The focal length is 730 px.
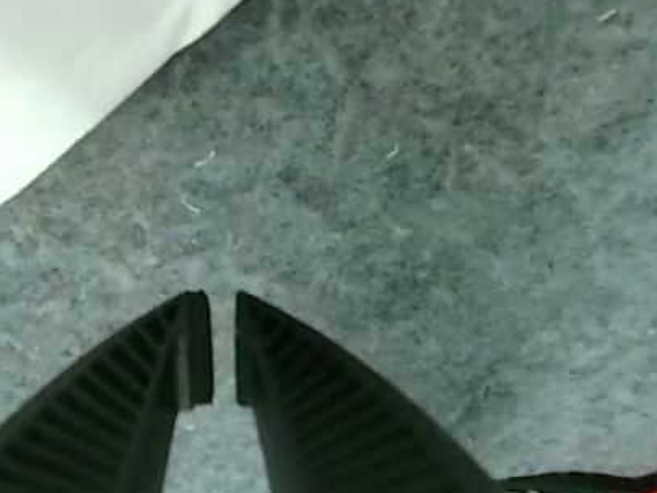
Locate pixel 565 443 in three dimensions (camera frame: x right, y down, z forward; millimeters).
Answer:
(71, 59, 238)

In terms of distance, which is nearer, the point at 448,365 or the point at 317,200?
the point at 317,200

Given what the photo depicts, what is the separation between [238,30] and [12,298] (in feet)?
0.272

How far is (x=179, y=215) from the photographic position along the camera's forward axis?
160 millimetres

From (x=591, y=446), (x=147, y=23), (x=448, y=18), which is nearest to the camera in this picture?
(x=147, y=23)

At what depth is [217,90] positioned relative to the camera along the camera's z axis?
0.470 ft

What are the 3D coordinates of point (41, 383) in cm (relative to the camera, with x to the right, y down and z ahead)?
(-7.3, 3.5, 18.3)

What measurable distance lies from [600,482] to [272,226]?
155 mm

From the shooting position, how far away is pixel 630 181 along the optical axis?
177mm

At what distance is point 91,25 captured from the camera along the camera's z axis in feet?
0.383

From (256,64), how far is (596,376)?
0.458ft

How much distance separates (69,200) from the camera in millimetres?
152

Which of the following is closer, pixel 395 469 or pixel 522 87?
pixel 395 469

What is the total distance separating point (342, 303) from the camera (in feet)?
0.608

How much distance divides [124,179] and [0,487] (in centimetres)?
8.0

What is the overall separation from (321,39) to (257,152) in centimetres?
2.8

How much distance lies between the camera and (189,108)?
145 mm

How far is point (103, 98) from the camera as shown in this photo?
12.5 cm

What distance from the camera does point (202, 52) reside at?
13.8 centimetres

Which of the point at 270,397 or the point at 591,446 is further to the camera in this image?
the point at 591,446

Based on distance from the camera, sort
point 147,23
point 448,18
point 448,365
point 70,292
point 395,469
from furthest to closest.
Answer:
point 448,365, point 70,292, point 448,18, point 147,23, point 395,469

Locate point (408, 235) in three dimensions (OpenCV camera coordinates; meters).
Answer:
(0.019, -0.003, 0.176)

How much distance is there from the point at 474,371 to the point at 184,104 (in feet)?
0.374
